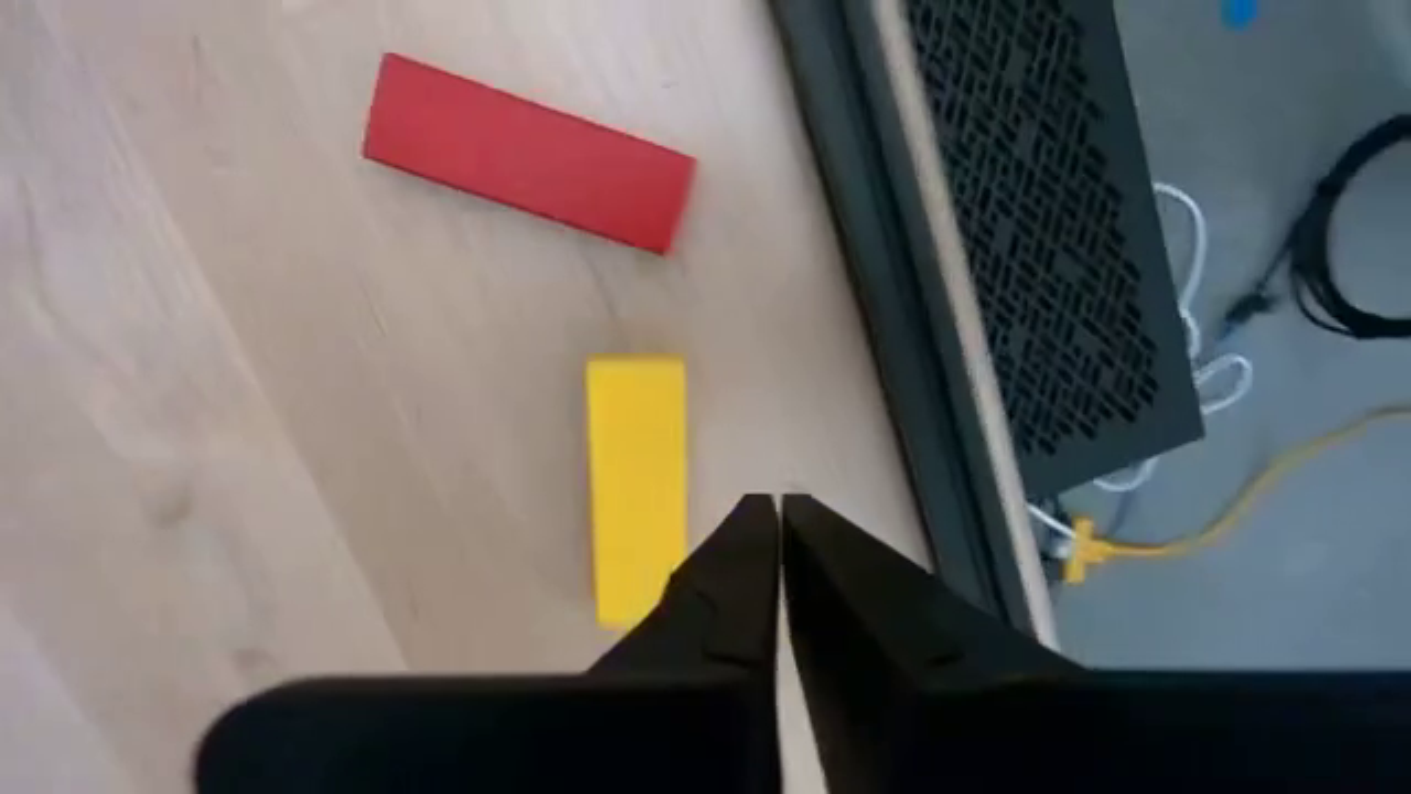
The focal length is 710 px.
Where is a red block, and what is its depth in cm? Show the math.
Pixel: (532, 151)
Endpoints: (371, 103), (685, 207)
Size in the image = sqrt((685 - 371)**2 + (207 - 103)**2) = 331 px
Actual size ~ 7.7 cm
Distance = focal length * actual size / size in the image = 710 * 7.7 / 331 = 16.5 cm
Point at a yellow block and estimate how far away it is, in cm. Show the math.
Pixel: (636, 486)
Endpoints: (589, 492), (686, 492)
Size in the image = 686 - 589 = 97 px
Actual size ~ 2.6 cm
Distance = focal length * actual size / size in the image = 710 * 2.6 / 97 = 19.0 cm
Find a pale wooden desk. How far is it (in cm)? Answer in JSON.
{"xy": [223, 444], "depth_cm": 19.6}
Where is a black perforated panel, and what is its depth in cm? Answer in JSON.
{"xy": [1037, 221], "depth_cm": 47.4}
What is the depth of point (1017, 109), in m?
0.456
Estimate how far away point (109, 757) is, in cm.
21.8
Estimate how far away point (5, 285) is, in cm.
18.2
